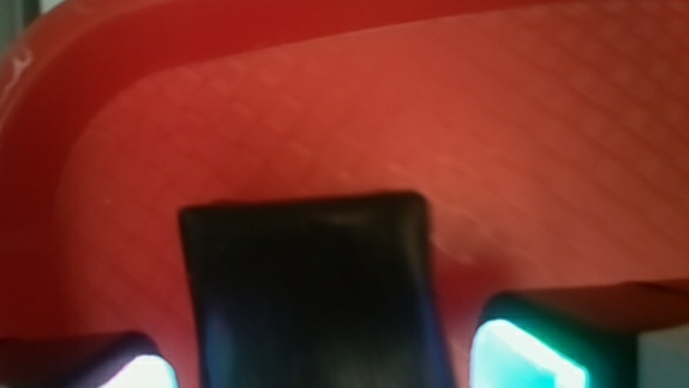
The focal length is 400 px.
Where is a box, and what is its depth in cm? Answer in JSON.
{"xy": [313, 311], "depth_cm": 6.6}
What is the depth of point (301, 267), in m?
0.067
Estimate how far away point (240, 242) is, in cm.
6.8
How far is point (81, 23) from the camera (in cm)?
8.1
